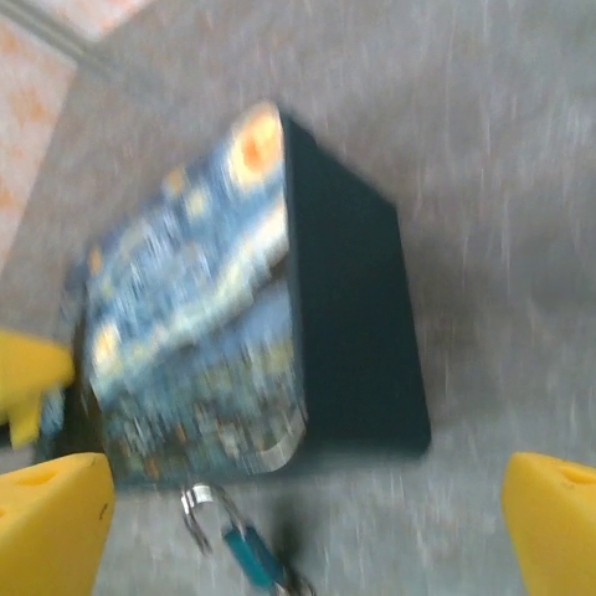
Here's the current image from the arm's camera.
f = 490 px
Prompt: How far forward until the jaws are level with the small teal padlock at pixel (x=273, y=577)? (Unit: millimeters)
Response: About 52mm

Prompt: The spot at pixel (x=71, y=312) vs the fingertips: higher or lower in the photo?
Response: Higher

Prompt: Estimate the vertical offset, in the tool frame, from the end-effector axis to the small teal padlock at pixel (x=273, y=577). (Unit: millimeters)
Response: Down 109mm

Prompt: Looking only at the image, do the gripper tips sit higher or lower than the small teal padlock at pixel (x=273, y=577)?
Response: Higher

